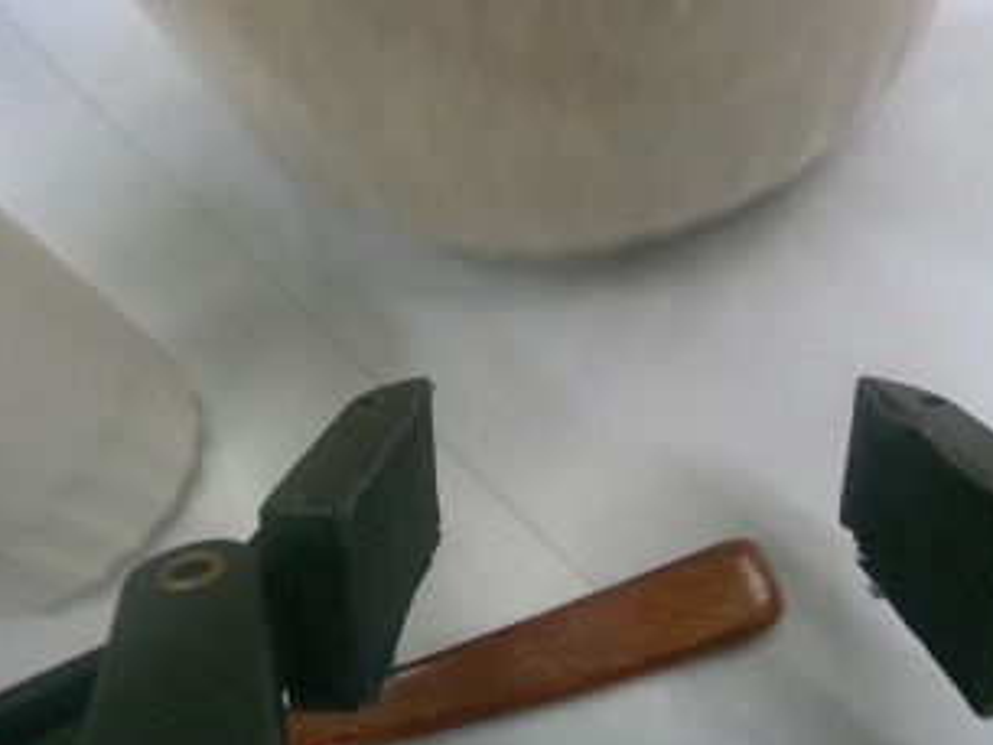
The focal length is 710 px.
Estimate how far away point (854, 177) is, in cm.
16.4
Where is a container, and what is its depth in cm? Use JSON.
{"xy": [558, 112], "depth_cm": 10.9}
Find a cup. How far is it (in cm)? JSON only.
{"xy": [21, 405], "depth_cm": 10.9}
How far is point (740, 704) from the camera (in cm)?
11.4
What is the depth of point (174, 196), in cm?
20.1
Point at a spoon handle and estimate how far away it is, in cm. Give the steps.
Position in the image: (574, 642)
Opposite edges: (517, 624), (547, 700)
Size in pixels = sqrt((547 - 517)**2 + (700 - 624)**2) = 82 px
Real size ~ 1.3 cm
Depth = focal length * real size / size in pixels = 710 * 1.3 / 82 = 11.3 cm
